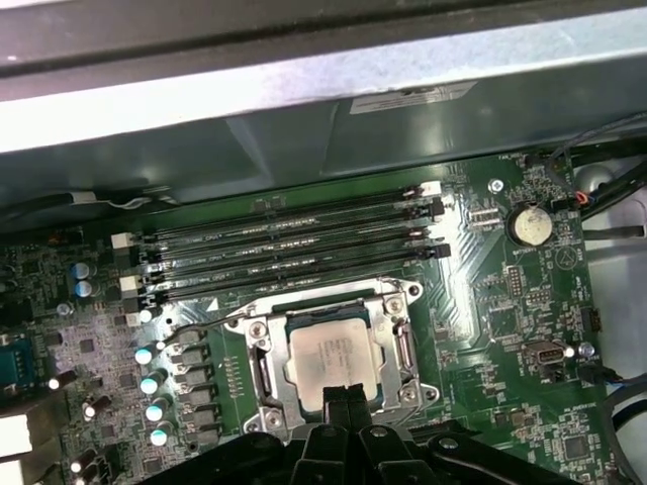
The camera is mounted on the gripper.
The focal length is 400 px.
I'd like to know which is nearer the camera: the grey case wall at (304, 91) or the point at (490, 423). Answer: the grey case wall at (304, 91)
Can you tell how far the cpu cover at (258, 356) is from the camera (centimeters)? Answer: 20 centimeters
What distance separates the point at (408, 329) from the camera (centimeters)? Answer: 20 centimeters
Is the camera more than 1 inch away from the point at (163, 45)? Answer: yes
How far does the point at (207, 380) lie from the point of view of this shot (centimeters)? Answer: 20 centimeters
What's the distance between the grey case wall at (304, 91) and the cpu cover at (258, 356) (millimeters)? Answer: 168 millimeters
